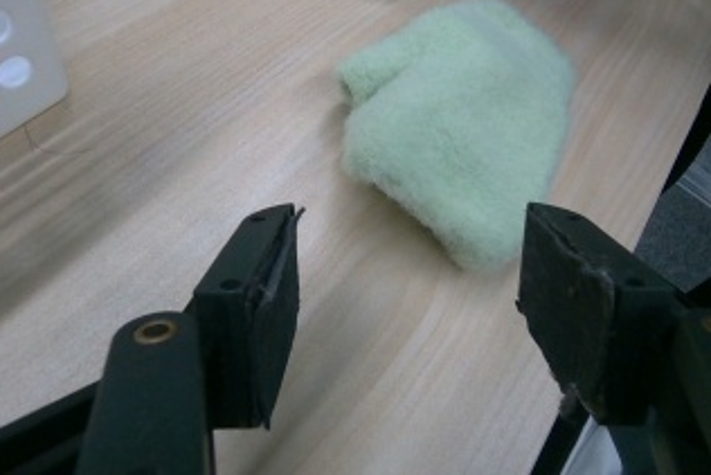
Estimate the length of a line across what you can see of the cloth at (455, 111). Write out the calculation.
Real span ~ 7.5 cm
Edge pixels: (375, 45), (550, 190)
Span in the image = sqrt((550 - 375)**2 + (190 - 45)**2) = 227 px
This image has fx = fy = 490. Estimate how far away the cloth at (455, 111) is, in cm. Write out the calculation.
Distance = focal length * real span / span in the image = 490 * 7.5 / 227 = 16.2 cm
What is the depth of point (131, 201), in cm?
14.2
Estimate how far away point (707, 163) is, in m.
1.122
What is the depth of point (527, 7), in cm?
23.5
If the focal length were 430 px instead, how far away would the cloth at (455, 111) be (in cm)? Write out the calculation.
Distance = focal length * real span / span in the image = 430 * 7.5 / 227 = 14.2 cm
